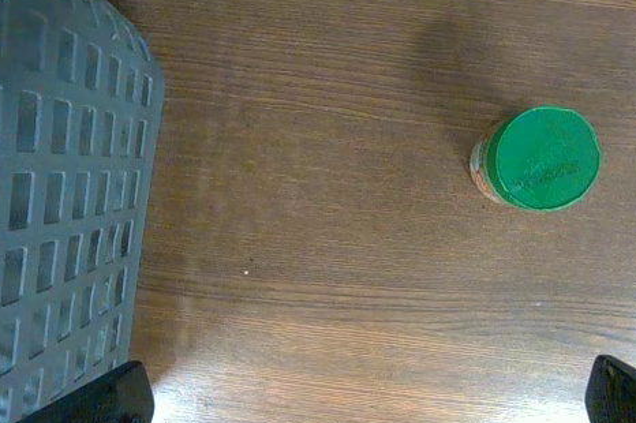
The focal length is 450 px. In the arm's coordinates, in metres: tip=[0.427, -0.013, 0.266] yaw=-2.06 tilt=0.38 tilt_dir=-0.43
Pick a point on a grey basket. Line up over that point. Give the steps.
Grey basket: pixel (30, 186)
Spot straight below the gripper: (380, 242)
Error right in the picture ≈ -0.171 m
Error up in the picture ≈ 0.043 m
Picture right, in the arm's axes = (cos(yaw), sin(yaw)) = (cos(-2.06), sin(-2.06)) = (-0.470, -0.883)
Picture up, in the arm's axes = (-sin(yaw), cos(yaw)) = (0.883, -0.470)
Move = error right · picture right + error up · picture up = -0.171 · (-0.470, -0.883) + 0.043 · (0.883, -0.470) = (0.118, 0.131) m
New position = tip + move = (0.427, -0.013) + (0.118, 0.131) = (0.545, 0.118) m
Distance to move = √(0.118² + 0.131²) = 0.176 m
Lined up already (within 0.02 m)? 0.176 ≥ 0.02, so no
